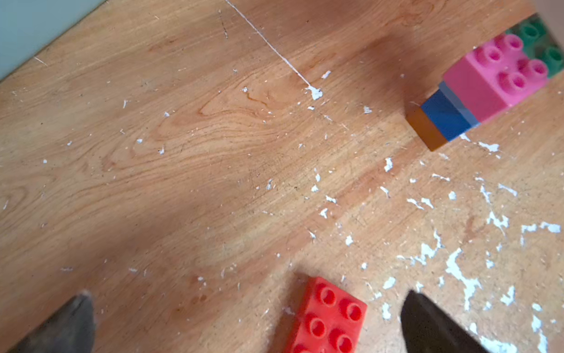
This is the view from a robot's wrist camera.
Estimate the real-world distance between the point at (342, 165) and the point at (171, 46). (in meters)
I'd say 0.166 m.

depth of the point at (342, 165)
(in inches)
9.5 in from the camera.

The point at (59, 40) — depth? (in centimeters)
It's roughly 22.3 cm from the lens.

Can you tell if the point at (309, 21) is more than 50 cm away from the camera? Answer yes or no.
no

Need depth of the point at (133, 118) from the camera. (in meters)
Roughly 0.218 m from the viewpoint.

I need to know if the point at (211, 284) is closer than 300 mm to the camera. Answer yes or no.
yes

